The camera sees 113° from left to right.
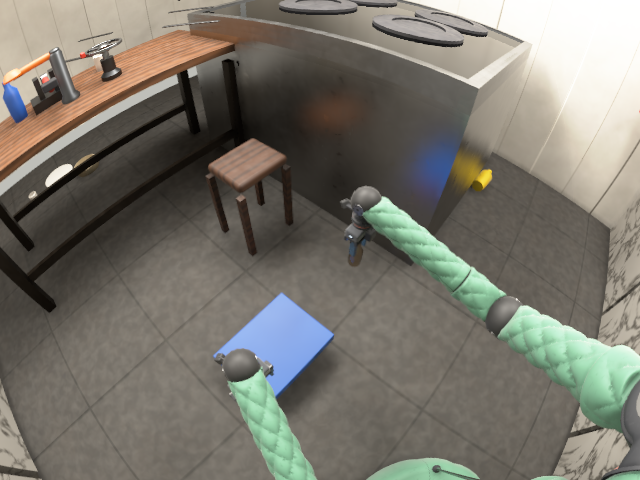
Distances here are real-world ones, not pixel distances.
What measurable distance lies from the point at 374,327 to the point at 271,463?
857mm

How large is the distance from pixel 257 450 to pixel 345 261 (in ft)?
3.09

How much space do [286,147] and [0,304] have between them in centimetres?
202.2

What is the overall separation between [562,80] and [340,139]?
1605 millimetres

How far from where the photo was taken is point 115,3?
197.9 centimetres

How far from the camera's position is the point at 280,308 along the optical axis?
125.4 centimetres

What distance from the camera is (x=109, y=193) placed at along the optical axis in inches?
72.18

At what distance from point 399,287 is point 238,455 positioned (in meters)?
1.01

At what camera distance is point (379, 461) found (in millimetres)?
997

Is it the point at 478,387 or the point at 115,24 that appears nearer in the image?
the point at 478,387

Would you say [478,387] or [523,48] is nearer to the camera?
[478,387]

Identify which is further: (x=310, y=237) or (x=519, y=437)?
(x=310, y=237)

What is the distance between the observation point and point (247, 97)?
158.9 cm

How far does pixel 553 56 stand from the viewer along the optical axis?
4.749 feet

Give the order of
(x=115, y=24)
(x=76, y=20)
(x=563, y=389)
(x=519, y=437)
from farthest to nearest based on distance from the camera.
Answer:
1. (x=115, y=24)
2. (x=76, y=20)
3. (x=563, y=389)
4. (x=519, y=437)

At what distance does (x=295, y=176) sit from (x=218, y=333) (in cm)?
92.3

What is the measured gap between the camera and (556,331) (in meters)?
0.49

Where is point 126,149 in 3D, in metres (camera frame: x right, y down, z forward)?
(-1.502, -0.702, 2.137)

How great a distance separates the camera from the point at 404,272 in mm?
1526

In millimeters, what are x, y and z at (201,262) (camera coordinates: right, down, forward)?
(-587, 112, 1529)

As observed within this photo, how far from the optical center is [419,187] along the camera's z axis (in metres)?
1.22

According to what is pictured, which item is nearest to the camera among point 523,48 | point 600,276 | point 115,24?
point 523,48

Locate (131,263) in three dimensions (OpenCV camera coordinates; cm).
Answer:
(-99.4, 12.4, 150.6)
